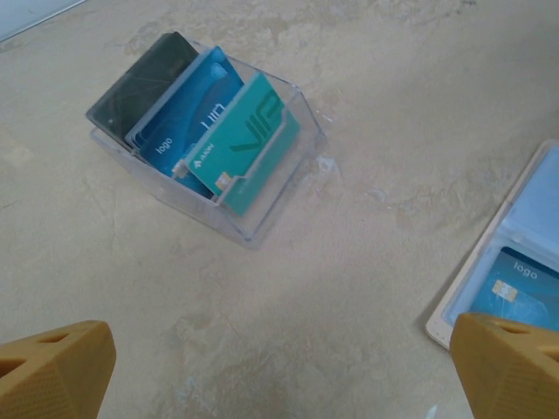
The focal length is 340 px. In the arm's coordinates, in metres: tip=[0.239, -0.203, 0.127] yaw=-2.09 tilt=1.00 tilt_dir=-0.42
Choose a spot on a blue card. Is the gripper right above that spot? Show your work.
Blue card: pixel (524, 284)
Where the gripper would land: (310, 369)
Gap right in the image ≈ 0.120 m
Gap up in the image ≈ 0.040 m
Image right, in the arm's axes = (cos(yaw), sin(yaw)) = (cos(-2.09), sin(-2.09)) = (-0.496, -0.868)
Image up, in the arm's axes = (-sin(yaw), cos(yaw)) = (0.868, -0.496)
Move = gap right * image right + gap up * image up = 0.120 * (-0.496, -0.868) + 0.040 * (0.868, -0.496) = (-0.025, -0.124) m
New position = tip + move = (0.239, -0.203) + (-0.025, -0.124) = (0.214, -0.327) m
Distance to move = sqrt((-0.025)^2 + (-0.124)^2) = 0.126 m
Lined up (within 0.02 m)? 0.126 >= 0.02, so no
